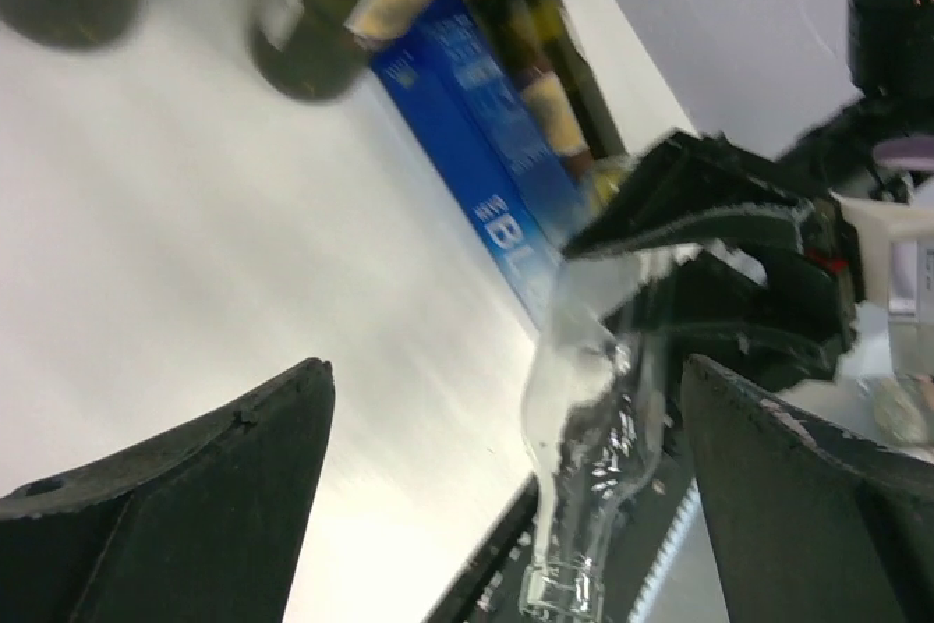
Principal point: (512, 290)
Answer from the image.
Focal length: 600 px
Question: Suppose the fingertips of the gripper sit at the origin. Along the camera axes, x right, y down, z forward, where is the tan label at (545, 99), in centimeters?
Answer: (2.7, -16.2, 30.5)

